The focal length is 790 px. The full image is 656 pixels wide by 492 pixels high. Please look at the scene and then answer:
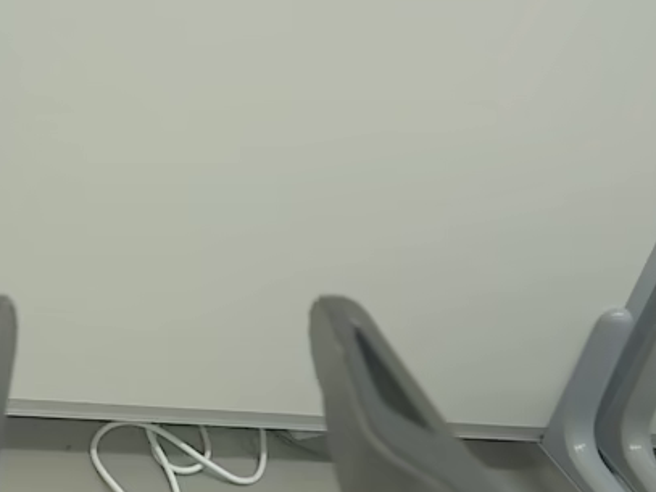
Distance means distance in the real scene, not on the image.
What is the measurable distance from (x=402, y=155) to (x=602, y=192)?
21.6cm

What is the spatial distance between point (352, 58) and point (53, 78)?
251 millimetres

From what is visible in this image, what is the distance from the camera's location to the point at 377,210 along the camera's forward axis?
2.500ft

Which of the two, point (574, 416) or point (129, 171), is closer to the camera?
point (129, 171)

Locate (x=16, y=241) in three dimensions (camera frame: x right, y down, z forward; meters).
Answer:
(-0.277, -0.005, 0.672)

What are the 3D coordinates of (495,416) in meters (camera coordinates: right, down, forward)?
(0.187, 0.194, 0.932)

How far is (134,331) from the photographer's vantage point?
0.748 meters

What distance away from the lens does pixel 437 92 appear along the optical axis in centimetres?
72.3

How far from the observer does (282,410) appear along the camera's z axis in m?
0.844

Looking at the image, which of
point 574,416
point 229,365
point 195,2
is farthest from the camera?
point 574,416

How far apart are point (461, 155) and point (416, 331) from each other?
19.2 cm

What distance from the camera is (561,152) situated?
2.589 feet

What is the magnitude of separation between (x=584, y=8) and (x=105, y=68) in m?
0.413

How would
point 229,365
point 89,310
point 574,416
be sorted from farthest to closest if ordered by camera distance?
point 574,416 → point 229,365 → point 89,310

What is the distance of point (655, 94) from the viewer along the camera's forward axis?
2.582 ft

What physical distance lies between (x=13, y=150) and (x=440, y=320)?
0.460m

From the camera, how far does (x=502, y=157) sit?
2.534 feet

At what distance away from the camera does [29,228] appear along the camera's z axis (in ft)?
2.197

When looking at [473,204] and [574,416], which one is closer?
[473,204]

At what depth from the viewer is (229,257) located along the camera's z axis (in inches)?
29.16

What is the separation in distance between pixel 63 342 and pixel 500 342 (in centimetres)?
46.0

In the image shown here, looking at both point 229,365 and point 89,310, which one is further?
point 229,365

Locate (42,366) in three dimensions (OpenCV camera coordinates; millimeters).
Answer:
(-277, 118, 736)
